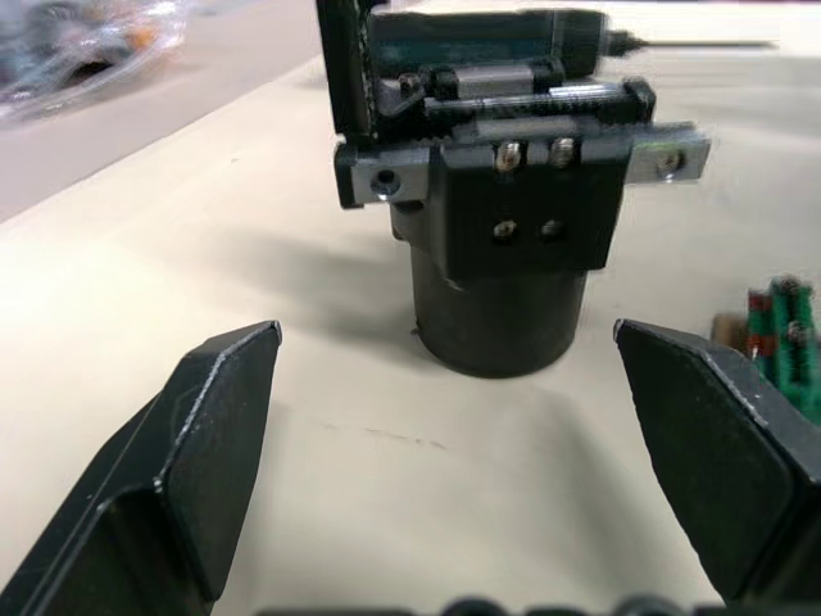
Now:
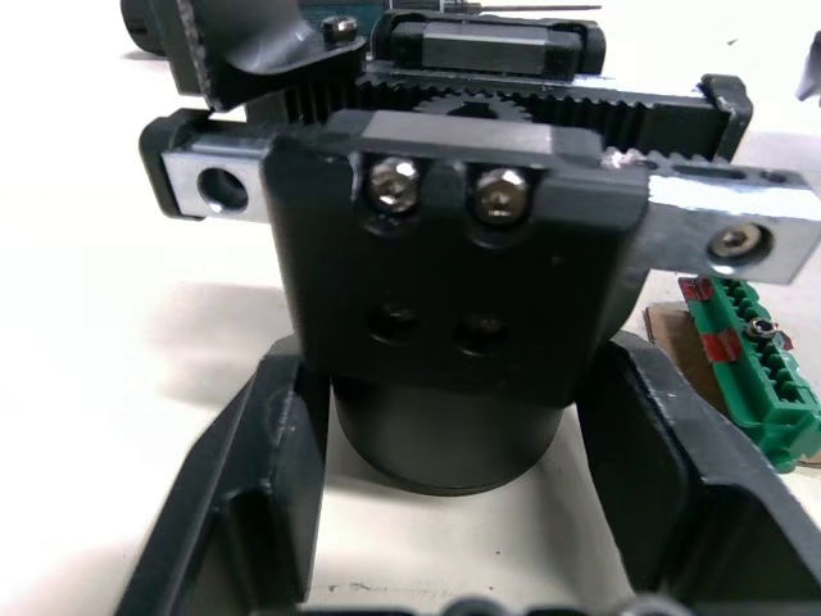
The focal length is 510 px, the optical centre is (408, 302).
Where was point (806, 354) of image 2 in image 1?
out of view
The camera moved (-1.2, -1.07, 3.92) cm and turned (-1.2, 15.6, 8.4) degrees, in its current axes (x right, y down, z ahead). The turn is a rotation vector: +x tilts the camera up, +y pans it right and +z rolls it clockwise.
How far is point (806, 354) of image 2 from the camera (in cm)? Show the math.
Match in image 1: out of view, so can't triangulate
Estimated depth ~ 11.6 cm
